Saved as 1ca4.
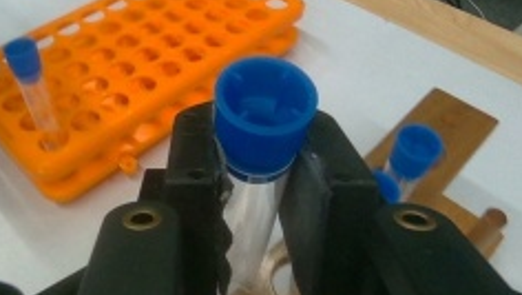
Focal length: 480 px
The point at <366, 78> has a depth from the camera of 39.5 cm.
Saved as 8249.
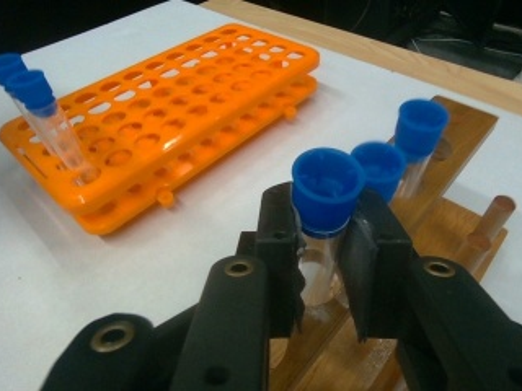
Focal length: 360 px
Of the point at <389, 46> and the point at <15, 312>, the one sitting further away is the point at <389, 46>.
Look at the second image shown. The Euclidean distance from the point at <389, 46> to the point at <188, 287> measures 41.1 cm.
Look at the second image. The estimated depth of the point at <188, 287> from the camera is 22.2 cm.
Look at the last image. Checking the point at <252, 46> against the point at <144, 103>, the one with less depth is the point at <144, 103>.
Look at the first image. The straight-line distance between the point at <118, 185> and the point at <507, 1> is 171.8 cm.
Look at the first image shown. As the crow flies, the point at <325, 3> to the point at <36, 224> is 32.6 cm.
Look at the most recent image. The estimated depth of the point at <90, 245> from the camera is 25.2 cm.
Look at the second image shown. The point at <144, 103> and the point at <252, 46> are 11.9 cm apart.
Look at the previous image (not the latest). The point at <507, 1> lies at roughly 167.6 cm from the camera.
